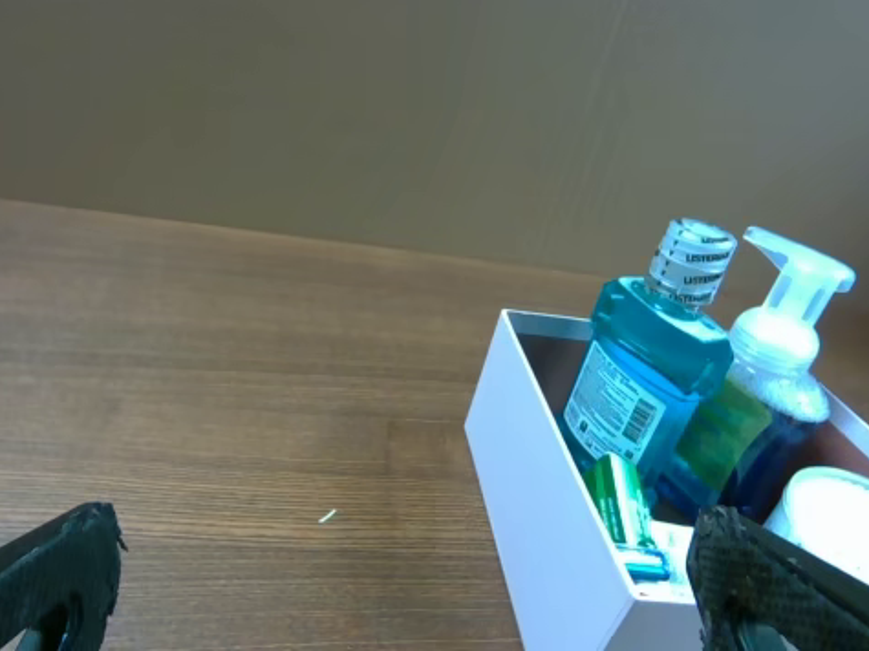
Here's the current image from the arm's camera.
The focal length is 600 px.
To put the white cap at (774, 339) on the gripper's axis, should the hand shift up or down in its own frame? down
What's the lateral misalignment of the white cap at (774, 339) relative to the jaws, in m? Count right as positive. +0.195
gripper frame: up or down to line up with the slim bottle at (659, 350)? down
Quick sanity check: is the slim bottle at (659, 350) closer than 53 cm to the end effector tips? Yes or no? Yes
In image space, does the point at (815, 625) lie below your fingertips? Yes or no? Yes
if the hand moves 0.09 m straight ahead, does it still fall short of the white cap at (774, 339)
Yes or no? Yes
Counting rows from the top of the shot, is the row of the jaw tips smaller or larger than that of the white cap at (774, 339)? Larger
